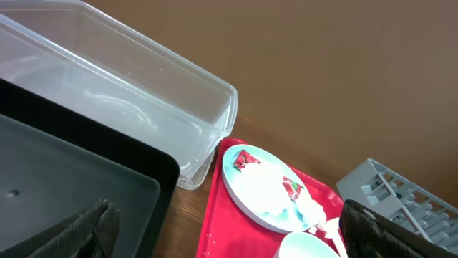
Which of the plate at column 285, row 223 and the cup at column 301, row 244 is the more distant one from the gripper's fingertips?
plate
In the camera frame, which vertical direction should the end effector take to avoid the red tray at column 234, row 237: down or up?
up
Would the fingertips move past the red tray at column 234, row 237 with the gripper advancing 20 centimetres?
Yep.
